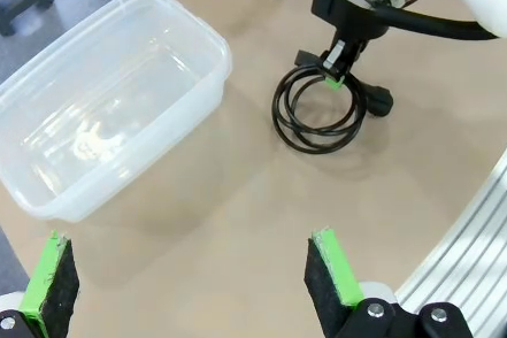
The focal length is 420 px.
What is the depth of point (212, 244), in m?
0.528
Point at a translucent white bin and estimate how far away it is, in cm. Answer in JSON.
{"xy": [122, 86], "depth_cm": 64.6}
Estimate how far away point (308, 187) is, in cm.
54.3
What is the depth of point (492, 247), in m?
0.583
